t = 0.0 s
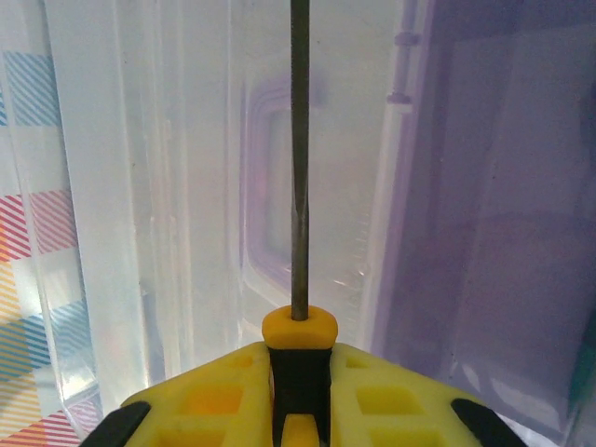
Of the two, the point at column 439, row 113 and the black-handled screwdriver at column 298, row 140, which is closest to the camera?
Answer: black-handled screwdriver at column 298, row 140
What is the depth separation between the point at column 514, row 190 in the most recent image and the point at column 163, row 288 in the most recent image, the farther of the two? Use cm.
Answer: 21.8
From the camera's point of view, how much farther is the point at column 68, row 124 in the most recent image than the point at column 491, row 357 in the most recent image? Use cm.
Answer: 27.9
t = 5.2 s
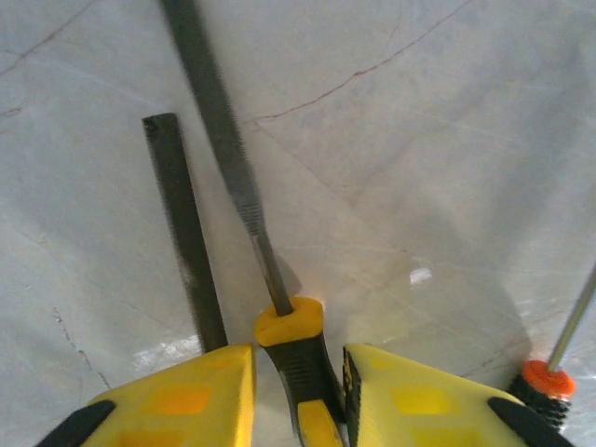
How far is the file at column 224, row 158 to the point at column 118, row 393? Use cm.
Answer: 4.9
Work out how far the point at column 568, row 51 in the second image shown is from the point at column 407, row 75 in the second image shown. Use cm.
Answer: 3.1
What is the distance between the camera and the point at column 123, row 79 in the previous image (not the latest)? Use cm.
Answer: 33.4
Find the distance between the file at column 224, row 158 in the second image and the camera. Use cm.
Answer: 7.8
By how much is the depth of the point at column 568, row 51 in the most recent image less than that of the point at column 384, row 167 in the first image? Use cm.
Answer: 11.3
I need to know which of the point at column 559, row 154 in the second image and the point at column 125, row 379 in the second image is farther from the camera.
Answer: point at column 125, row 379 in the second image
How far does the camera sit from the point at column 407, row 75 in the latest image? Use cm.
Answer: 7.2
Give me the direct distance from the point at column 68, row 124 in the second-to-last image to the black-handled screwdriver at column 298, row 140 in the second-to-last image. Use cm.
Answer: 47.3
